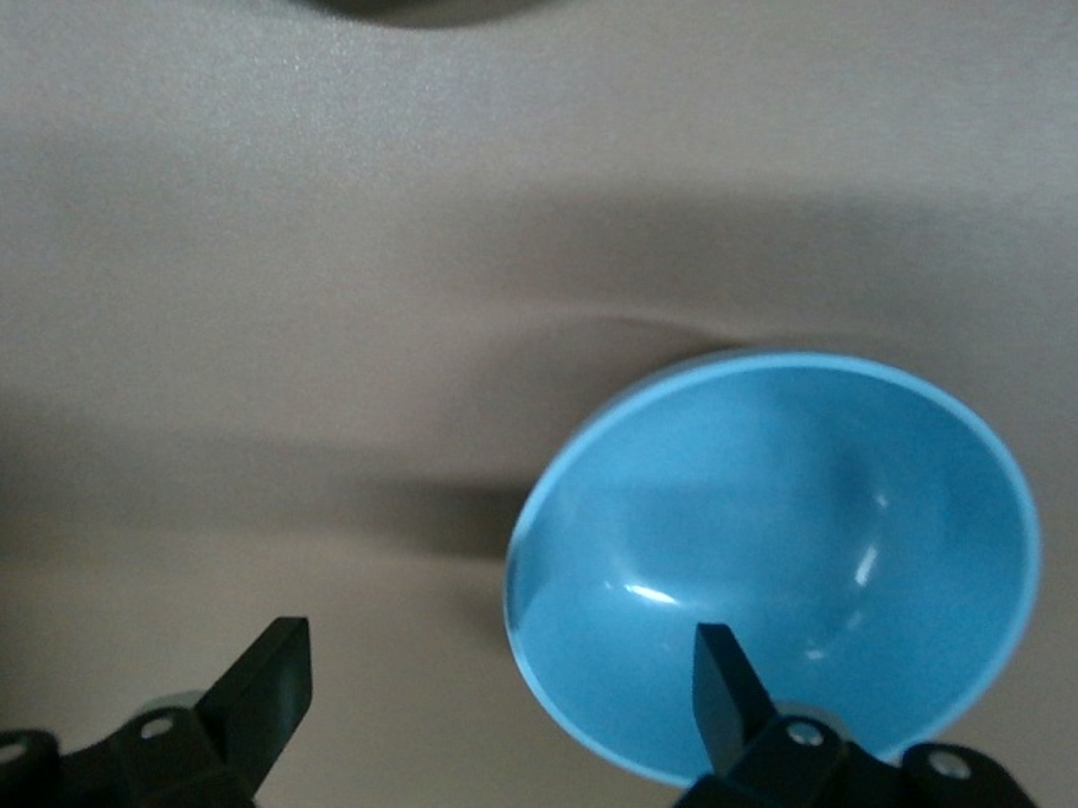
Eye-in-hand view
Question: Would a ruler show the blue bowl as wider than 18 centimetres? (yes/no)
Answer: No.

